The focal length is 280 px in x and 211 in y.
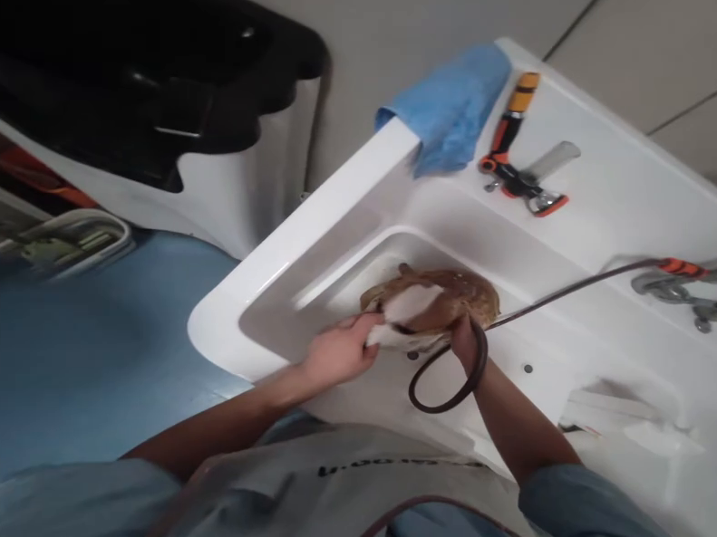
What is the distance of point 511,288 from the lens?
74.0cm

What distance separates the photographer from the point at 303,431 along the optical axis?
0.31 meters

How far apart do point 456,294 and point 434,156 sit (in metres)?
0.28

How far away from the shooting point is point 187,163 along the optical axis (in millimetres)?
708

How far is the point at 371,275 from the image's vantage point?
80.6cm

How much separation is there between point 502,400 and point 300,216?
1.447 feet

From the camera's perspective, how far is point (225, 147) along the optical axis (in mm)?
666

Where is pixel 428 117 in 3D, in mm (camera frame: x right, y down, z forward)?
(93, -259, 395)

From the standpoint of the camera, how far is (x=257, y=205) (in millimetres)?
1023

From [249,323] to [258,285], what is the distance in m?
0.27

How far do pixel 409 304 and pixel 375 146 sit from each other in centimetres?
28.4

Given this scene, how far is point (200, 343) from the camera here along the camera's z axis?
0.38 m

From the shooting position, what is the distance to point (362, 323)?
0.35m

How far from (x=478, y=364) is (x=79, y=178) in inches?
53.82

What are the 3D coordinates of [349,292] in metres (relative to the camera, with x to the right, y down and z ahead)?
(-0.021, 0.088, 0.771)

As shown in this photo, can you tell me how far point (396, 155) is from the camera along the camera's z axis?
0.40 metres

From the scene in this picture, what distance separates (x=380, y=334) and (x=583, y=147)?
0.52 m

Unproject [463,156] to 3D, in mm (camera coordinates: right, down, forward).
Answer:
(173, -238, 475)
